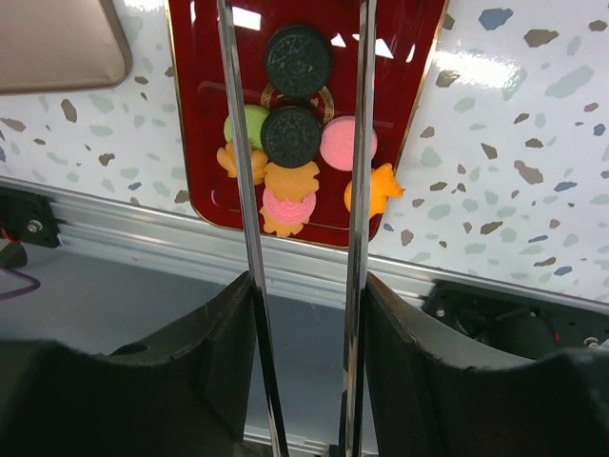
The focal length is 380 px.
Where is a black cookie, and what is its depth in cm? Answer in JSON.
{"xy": [290, 135], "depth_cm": 27.6}
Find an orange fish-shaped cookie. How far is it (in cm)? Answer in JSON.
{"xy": [288, 183], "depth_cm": 29.7}
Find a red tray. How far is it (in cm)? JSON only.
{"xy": [406, 23], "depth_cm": 23.3}
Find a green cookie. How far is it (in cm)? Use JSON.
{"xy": [257, 113], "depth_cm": 27.9}
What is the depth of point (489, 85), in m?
0.255
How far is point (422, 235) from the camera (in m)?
0.353
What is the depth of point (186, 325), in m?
0.090
